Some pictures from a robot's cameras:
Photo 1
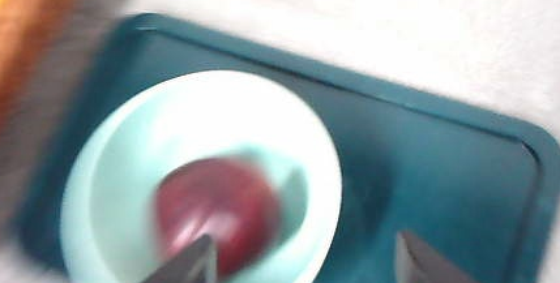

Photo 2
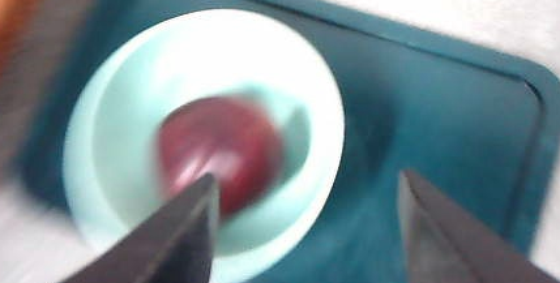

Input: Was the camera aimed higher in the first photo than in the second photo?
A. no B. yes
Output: B
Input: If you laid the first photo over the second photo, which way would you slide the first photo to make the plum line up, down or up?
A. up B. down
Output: A
